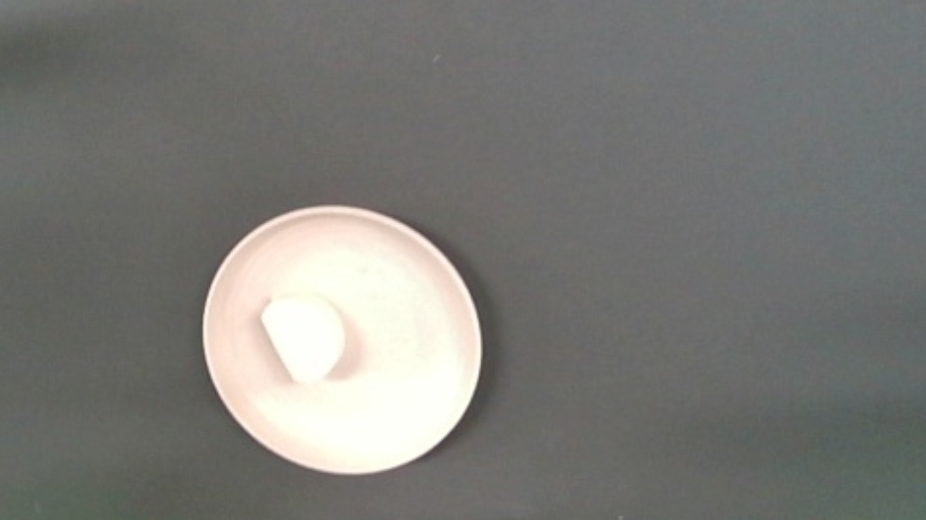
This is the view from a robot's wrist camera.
Q: Give your best guess for how wide the plate at 410,371 is. Answer in a sentence.
A: The plate at 410,371 measures 7.9 inches across.
Q: How far is the plate at 410,371 from me, looking through this camera? Answer in a sentence.
A: From where the picture was taken, the plate at 410,371 is about 21.4 inches away.
